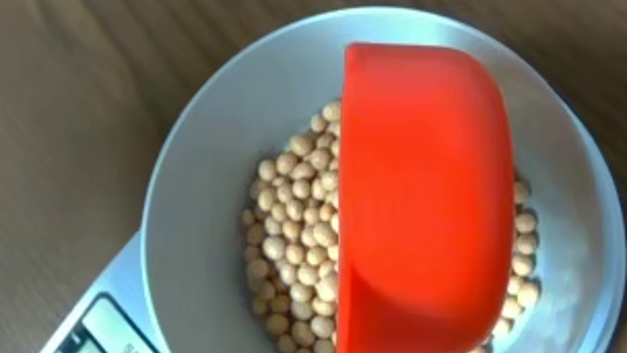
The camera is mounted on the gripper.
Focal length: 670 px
### At what distance from the camera does the red scoop near (x=425, y=203) appear (centimetres)? Roughly is fine. Just the number.
9

### Out of the bowl near (x=196, y=193) and the spot at pixel (x=463, y=333), which is closer in?
spot at pixel (x=463, y=333)

### What's the spatial distance between the red scoop near (x=425, y=203) and the beans near (x=300, y=294) (centimetres)? Roughly is fine. Just the number.
12

### What's the length of the vector from the bowl near (x=196, y=193) to the spot at pixel (x=11, y=279) (centimetres)? Roughly is fine. Just the number.
15

### Estimate the distance that separates the spot at pixel (x=126, y=67) and the spot at pixel (x=112, y=215). Report lengths in centimetres. Roughly is fine. Just the number.
7

